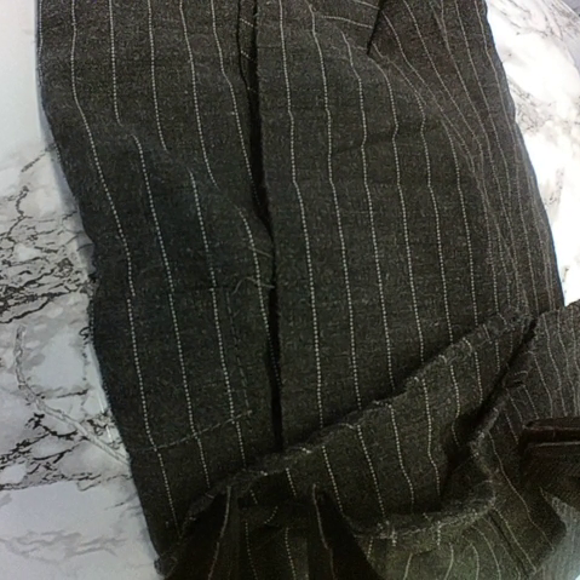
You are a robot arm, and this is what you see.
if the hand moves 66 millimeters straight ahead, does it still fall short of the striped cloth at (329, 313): no
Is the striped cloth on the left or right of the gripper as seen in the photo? right
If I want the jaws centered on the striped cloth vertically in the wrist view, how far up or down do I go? 37 millimeters up
